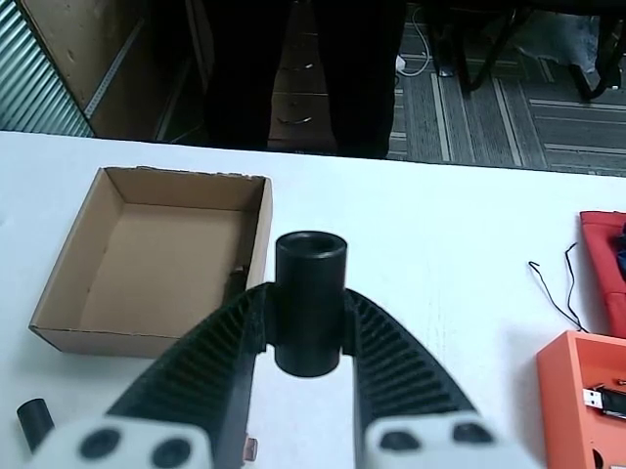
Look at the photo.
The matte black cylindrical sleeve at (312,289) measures 2cm across.
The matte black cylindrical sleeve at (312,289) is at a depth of 13cm.
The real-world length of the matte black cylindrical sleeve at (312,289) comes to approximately 5cm.
